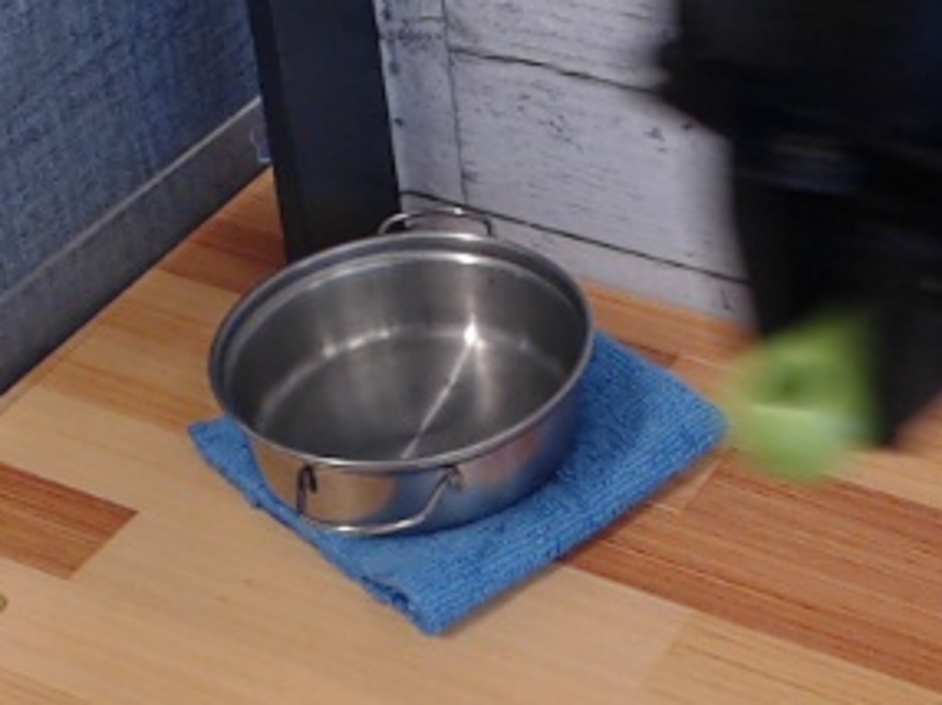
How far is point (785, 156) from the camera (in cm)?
32.9
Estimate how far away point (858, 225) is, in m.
0.36
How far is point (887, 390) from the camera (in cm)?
34.5
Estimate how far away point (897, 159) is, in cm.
32.6
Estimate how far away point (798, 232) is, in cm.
34.4
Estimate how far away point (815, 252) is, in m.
0.35
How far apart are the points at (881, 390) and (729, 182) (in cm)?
4.4
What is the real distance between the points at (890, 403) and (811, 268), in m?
0.03
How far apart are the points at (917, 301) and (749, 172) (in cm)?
3.7
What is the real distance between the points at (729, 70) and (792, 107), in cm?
2.0
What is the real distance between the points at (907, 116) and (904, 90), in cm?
0.5
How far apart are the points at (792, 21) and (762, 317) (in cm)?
6.7
